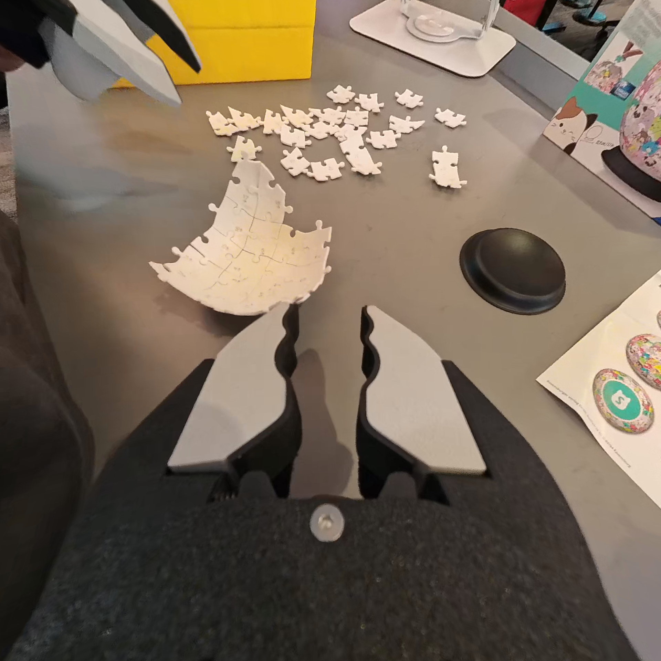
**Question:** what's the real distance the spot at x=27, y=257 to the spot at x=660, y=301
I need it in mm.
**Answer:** Around 529 millimeters.

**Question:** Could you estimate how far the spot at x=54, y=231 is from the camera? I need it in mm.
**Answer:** I'd say 234 millimeters.

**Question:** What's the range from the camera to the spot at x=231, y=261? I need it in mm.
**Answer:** It's roughly 211 millimeters from the lens.

